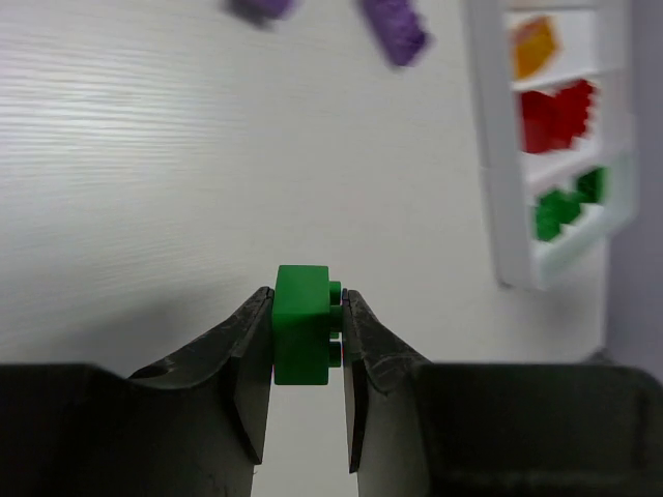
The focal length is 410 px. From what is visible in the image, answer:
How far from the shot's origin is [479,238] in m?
0.421

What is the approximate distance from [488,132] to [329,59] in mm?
186

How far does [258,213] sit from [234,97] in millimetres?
74

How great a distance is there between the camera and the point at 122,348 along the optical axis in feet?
0.751

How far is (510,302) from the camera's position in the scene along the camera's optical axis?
47.1 cm

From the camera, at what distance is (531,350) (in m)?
0.514

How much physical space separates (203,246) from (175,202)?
0.032 meters

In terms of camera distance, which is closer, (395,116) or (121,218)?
(121,218)

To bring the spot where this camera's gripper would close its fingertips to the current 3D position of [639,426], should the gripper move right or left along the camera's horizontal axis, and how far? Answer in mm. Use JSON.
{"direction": "right", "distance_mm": 29}

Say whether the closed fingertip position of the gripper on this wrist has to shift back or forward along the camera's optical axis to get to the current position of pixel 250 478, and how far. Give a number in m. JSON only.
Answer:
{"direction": "back", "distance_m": 0.055}

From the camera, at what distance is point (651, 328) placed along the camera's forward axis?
0.636 meters

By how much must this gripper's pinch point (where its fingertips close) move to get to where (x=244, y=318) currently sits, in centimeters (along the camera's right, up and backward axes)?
(-1.6, -0.1, 3.9)

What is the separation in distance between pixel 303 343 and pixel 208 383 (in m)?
0.071

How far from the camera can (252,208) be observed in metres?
0.267

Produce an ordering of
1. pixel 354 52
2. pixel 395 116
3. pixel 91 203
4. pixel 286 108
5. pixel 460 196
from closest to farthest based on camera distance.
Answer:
pixel 91 203 → pixel 286 108 → pixel 354 52 → pixel 395 116 → pixel 460 196

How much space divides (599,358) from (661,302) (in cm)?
13.5

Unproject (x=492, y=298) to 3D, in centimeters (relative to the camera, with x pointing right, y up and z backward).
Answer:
(18.6, -5.1, -44.7)

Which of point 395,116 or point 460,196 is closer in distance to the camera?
point 395,116

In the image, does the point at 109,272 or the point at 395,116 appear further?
the point at 395,116

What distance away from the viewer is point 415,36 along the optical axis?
12.24 inches

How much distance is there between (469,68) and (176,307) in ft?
1.109

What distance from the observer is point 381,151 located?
1.080ft

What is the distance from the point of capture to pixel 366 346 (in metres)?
0.090

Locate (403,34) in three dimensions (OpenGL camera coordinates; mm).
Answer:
(60, 163, -301)

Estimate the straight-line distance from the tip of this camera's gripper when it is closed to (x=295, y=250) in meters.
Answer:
0.143

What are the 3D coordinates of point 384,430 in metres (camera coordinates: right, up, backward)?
(0.008, -0.023, -0.052)

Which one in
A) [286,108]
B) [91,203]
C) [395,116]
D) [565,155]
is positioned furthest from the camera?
[565,155]
